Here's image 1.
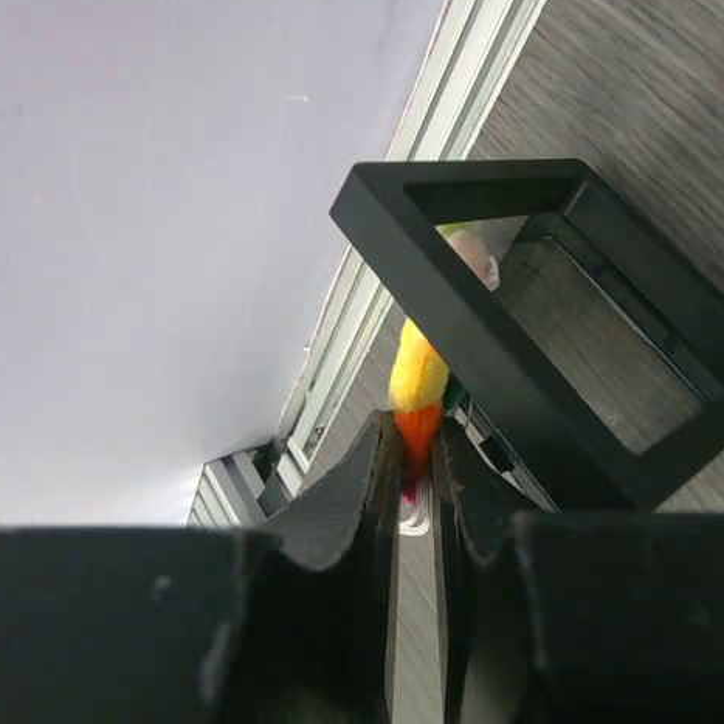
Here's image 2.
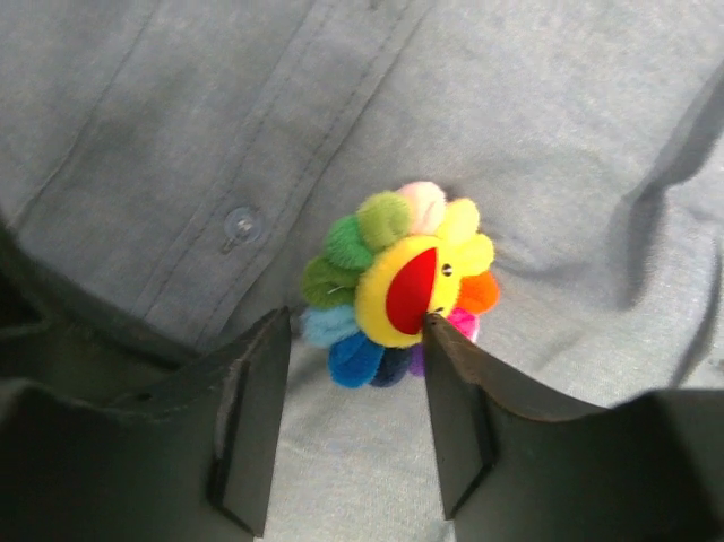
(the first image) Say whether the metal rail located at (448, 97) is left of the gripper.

no

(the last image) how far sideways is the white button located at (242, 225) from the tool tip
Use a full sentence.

Measured left/right from the fingertips, the white button located at (242, 225) sits 37 millimeters to the left.

